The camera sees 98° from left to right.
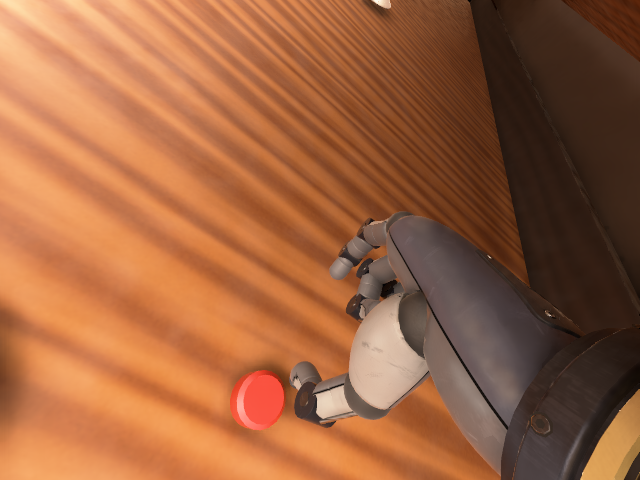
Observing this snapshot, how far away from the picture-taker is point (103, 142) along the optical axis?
267mm

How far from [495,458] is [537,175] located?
3.470 feet

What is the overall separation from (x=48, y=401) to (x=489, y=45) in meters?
2.46

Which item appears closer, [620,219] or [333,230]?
[333,230]

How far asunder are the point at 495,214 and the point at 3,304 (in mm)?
910

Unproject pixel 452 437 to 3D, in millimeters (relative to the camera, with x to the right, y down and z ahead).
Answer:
(168, 251, 353)

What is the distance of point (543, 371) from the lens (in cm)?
5.9

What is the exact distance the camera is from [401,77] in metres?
0.80

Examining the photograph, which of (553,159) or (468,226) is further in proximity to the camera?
(553,159)

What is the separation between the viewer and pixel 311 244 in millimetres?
357

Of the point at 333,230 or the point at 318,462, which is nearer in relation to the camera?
the point at 318,462

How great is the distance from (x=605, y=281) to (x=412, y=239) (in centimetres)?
71.7

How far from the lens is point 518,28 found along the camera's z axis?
172.7 cm

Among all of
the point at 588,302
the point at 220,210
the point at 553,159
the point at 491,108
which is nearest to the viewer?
the point at 220,210

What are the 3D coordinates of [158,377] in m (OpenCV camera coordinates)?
(-0.126, 0.107, 0.216)

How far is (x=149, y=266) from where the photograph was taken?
245 mm

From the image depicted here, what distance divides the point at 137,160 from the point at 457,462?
0.50 meters

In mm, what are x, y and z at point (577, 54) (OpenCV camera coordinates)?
(1052, -757, 1135)

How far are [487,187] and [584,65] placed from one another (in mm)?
772

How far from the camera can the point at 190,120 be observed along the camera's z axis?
33.3 cm

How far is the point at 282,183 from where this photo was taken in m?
0.37

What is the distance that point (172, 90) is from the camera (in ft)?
1.11

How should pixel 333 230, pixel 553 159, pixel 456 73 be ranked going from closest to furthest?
pixel 333 230
pixel 553 159
pixel 456 73
